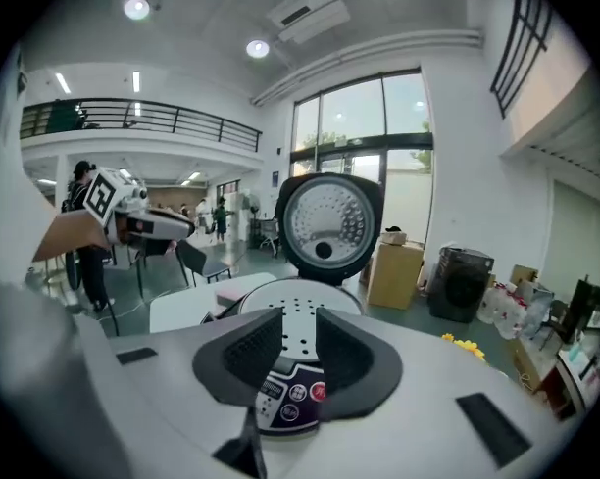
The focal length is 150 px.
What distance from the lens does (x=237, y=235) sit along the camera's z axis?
16.372 feet

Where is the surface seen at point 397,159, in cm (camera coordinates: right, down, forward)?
(188.9, -155.6, 235.8)

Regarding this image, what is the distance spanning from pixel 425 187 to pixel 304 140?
125.25 inches

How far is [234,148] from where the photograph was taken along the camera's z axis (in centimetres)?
367.2

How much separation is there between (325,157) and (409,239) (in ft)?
8.711

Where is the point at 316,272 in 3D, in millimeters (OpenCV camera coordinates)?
(44, 91, 397)

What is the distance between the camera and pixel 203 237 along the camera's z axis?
4.560 m

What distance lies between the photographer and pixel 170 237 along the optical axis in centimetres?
18.7

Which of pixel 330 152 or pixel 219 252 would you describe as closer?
pixel 330 152

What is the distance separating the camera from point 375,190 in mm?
305

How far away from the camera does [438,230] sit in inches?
75.67

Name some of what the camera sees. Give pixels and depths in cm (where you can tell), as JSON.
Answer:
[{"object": "control panel", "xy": [291, 397]}, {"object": "raised lid", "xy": [329, 225], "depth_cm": 37.8}]

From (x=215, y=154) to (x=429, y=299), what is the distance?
5545mm

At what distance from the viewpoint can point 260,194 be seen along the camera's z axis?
465.3 cm

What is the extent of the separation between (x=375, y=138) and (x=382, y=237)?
2.239m

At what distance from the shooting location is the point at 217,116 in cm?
309.4

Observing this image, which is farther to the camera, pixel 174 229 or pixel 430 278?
pixel 430 278

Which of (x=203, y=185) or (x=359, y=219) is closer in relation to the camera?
(x=359, y=219)
